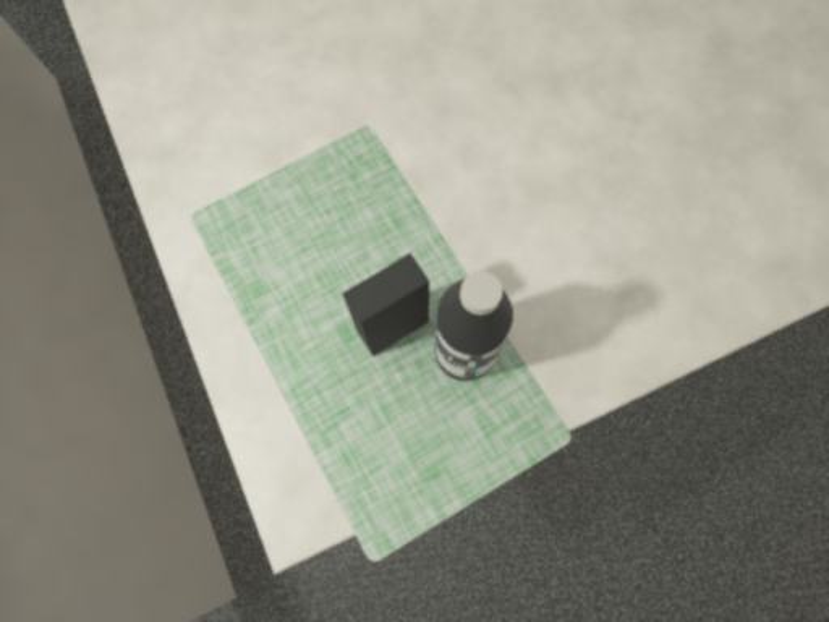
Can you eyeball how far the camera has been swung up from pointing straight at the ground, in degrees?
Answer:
approximately 17 deg
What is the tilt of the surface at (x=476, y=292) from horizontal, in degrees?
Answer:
approximately 0 deg
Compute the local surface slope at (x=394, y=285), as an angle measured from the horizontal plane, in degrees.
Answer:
approximately 0 deg
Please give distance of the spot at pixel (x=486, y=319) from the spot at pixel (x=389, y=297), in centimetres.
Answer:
approximately 9.2 centimetres
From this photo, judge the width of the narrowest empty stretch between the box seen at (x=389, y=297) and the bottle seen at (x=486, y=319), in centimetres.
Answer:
approximately 1.7 centimetres
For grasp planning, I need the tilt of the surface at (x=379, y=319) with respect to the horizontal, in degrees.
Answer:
approximately 89 deg
